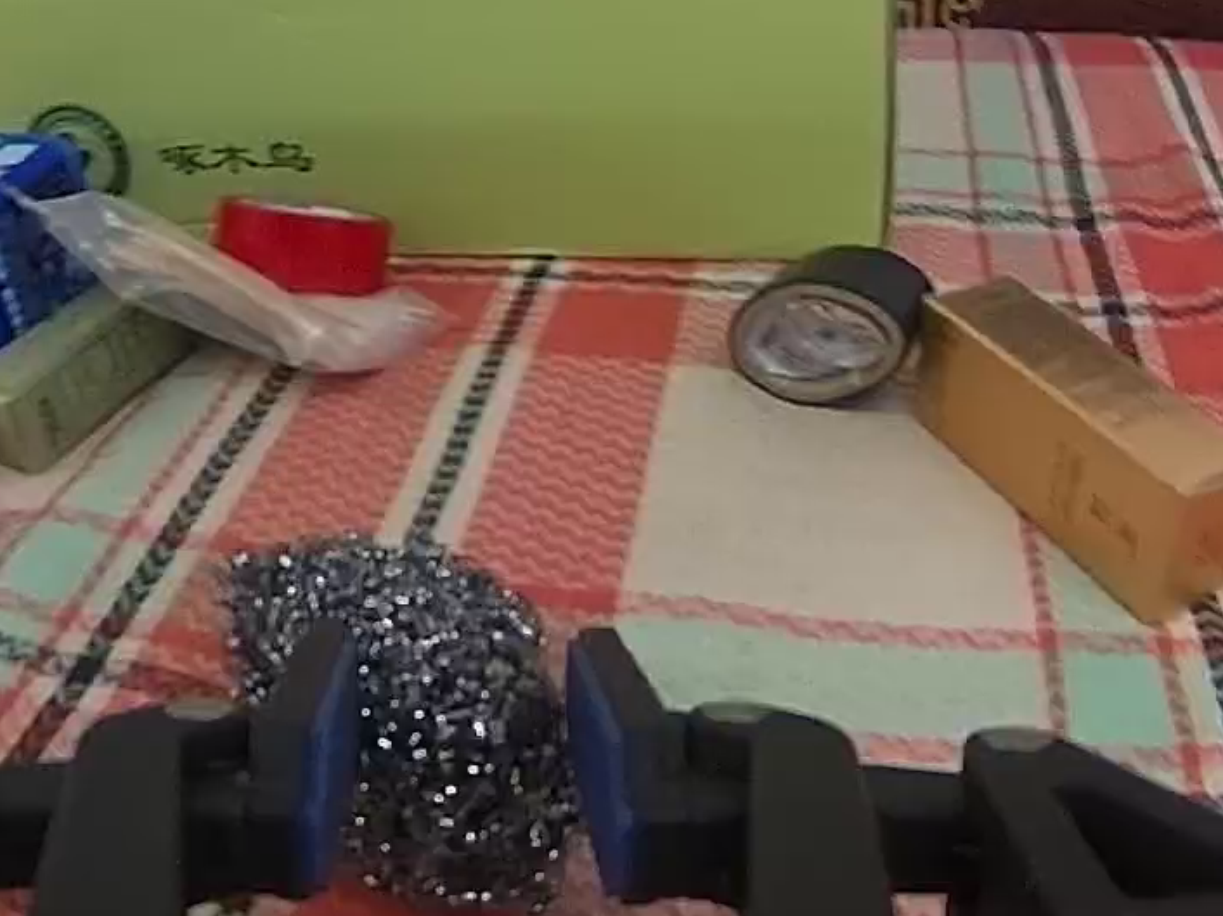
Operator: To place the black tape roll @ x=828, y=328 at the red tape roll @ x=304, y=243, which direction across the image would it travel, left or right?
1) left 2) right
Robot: 1)
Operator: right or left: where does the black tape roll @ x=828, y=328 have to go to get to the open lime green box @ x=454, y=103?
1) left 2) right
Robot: 1)
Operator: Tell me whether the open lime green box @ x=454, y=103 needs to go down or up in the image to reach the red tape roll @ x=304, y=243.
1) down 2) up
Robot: 1)
